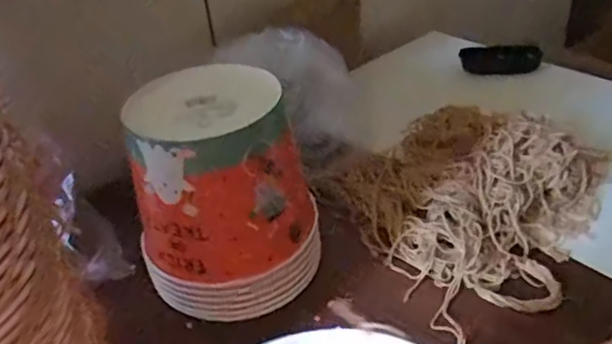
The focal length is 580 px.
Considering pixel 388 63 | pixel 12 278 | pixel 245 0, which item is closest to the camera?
pixel 12 278

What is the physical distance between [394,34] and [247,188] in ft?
2.103

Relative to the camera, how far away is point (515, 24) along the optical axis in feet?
2.850

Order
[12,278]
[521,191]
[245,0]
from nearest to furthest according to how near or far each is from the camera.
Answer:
[12,278], [521,191], [245,0]

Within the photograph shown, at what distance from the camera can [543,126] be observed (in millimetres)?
620

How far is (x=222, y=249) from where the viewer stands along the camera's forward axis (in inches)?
18.55

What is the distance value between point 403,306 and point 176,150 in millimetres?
243

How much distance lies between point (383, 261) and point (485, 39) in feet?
1.797

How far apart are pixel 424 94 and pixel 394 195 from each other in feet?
1.849

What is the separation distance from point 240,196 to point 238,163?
28mm

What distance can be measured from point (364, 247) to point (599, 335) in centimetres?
21.5

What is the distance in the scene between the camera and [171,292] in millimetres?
524

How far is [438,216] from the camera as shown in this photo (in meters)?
0.555

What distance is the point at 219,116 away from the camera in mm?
471

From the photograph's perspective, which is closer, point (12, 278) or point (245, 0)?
point (12, 278)

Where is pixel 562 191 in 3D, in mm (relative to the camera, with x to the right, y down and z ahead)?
(261, 20, 592)

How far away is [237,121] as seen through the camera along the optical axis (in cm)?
46.7

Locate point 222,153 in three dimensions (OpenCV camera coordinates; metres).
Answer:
(-0.062, -0.014, 0.432)

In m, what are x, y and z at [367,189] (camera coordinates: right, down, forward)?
(0.066, 0.019, 0.621)

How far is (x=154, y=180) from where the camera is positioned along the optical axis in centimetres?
45.2

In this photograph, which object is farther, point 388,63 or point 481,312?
point 388,63

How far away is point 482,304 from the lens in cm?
50.1
